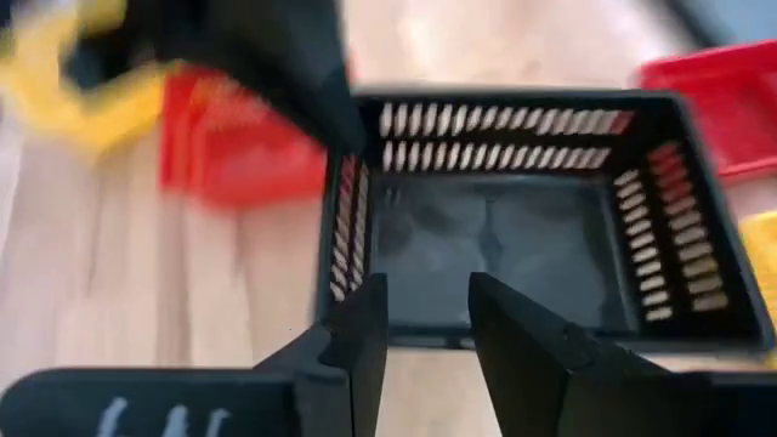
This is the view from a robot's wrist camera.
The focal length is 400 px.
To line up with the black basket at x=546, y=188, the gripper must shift right.
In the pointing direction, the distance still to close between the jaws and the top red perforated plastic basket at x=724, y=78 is 28.9 cm.
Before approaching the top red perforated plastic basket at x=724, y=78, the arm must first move 29.7 cm right and 5.4 cm up.
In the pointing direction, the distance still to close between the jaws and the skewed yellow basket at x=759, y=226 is 15.1 cm.
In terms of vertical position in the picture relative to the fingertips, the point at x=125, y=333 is further down.
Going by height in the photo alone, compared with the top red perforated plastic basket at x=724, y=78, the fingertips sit lower.
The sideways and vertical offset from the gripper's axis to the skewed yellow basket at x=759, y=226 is 23.9 cm right and 3.9 cm down.
